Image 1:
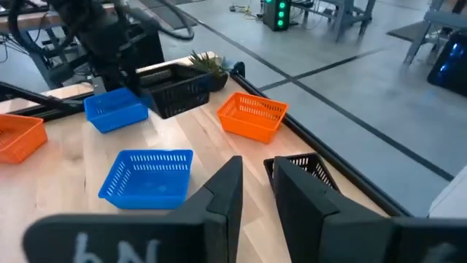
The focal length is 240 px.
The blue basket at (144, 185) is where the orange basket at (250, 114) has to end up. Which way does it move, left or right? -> Left
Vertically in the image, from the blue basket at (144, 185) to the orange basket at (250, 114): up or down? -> Up
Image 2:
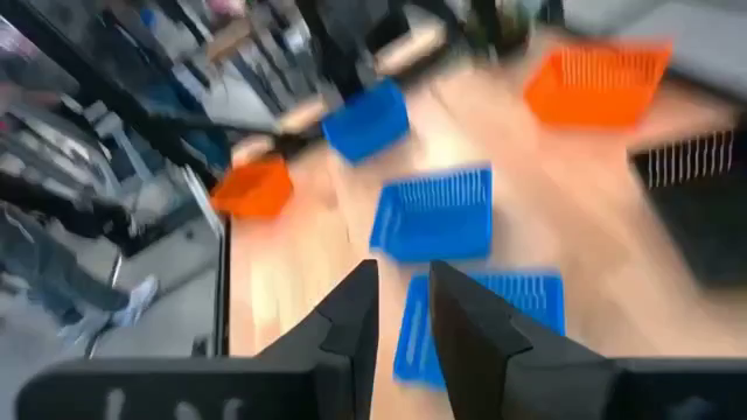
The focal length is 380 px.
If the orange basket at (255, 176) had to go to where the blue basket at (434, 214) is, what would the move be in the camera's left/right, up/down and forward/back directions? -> Right: 33.9 centimeters, then down: 7.5 centimeters, then back: 26.5 centimeters
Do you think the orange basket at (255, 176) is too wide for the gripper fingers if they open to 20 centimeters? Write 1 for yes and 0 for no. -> 0
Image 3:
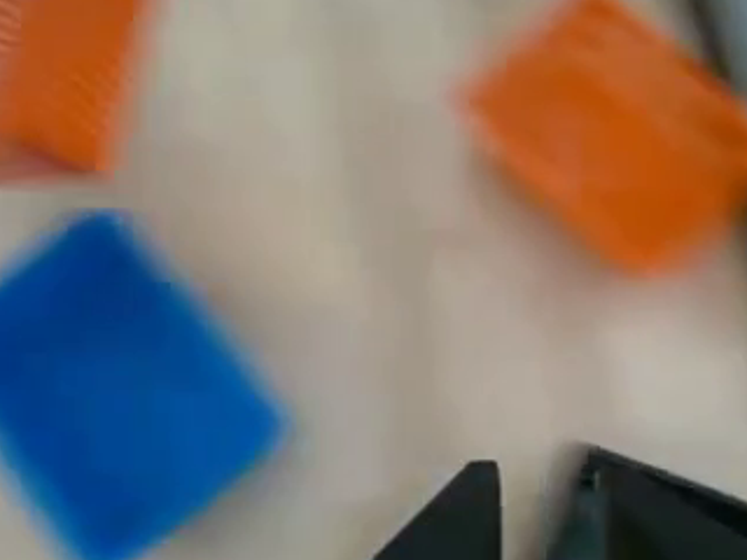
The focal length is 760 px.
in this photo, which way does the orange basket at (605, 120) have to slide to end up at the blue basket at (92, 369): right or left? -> Left
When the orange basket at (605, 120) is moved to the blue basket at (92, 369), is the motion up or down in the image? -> Down
